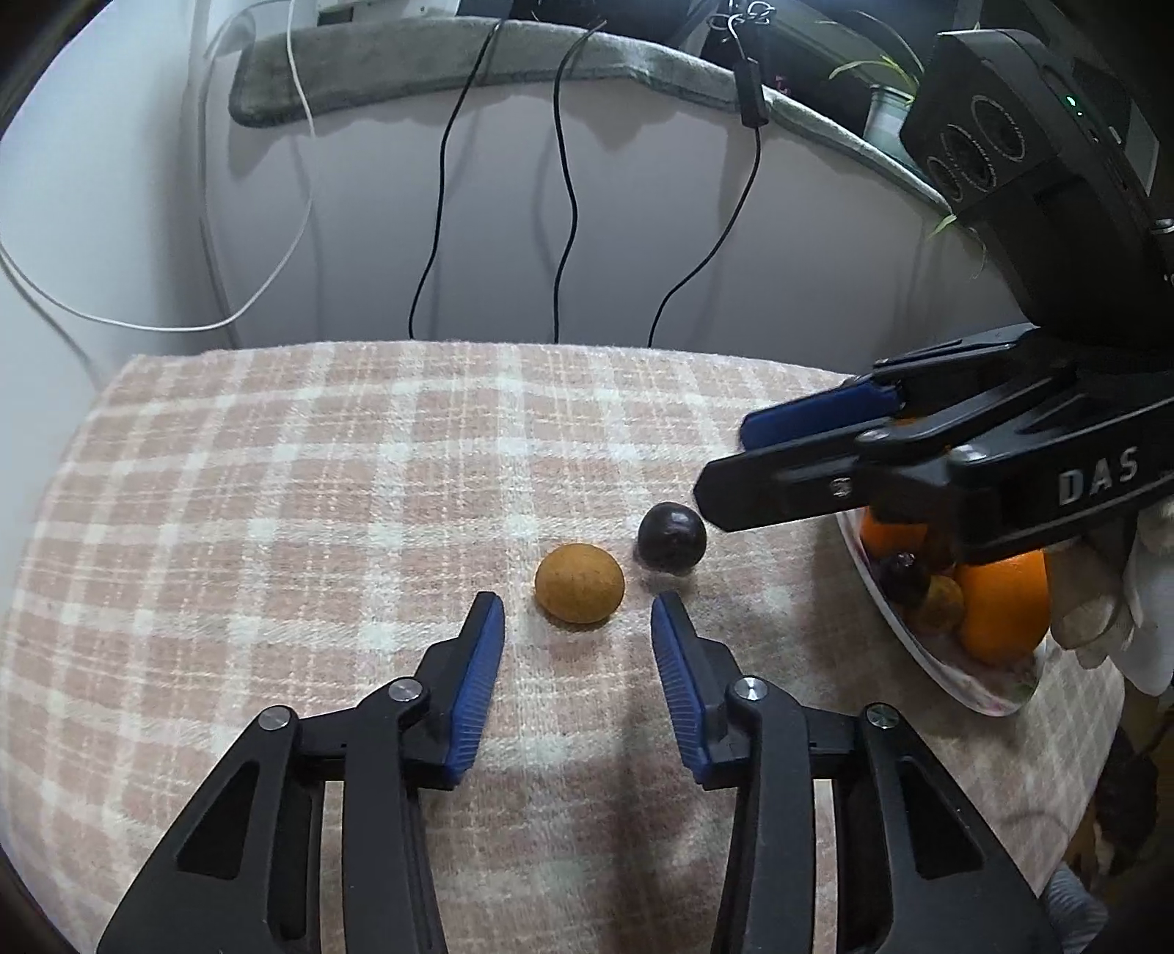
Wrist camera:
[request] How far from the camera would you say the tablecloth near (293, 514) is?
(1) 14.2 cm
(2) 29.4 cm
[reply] 1
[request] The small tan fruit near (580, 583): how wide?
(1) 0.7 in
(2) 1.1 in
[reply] 2
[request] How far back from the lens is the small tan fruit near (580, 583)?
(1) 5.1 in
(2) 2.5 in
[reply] 1
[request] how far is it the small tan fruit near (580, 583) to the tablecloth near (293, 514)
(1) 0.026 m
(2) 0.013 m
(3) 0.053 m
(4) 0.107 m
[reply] 4
